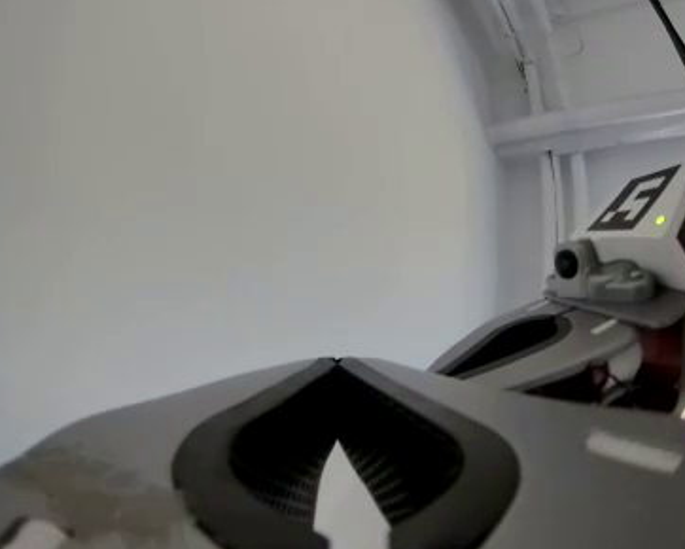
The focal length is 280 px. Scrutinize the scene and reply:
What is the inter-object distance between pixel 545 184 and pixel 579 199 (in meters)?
0.235

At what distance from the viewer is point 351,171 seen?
71.0 cm

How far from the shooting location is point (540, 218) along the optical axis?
5.665ft

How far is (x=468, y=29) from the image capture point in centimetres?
137.8

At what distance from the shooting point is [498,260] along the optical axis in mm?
1748

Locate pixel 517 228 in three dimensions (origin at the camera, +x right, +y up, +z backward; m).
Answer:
(1.228, 0.278, -1.832)

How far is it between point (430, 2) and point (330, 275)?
146.5cm

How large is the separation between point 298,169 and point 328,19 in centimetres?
46.6

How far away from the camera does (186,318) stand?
466mm

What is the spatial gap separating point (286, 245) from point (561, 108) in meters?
1.944

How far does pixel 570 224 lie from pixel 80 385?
222.9 centimetres

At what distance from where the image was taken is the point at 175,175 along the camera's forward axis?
412 mm

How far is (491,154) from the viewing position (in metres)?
1.595

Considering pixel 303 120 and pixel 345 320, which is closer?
pixel 303 120

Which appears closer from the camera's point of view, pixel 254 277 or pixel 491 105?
pixel 254 277

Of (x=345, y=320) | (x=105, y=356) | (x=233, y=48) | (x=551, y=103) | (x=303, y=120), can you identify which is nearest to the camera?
(x=105, y=356)

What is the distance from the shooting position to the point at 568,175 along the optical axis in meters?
1.506

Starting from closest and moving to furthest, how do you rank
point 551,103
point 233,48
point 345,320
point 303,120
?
point 233,48 → point 303,120 → point 345,320 → point 551,103

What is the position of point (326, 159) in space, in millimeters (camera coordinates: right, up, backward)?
(-37, 274, -646)

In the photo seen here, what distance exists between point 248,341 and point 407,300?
1.882ft

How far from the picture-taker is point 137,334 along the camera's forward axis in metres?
0.409

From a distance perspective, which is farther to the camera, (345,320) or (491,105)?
(491,105)

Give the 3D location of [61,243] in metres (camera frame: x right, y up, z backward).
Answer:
(-0.403, 0.022, -0.306)
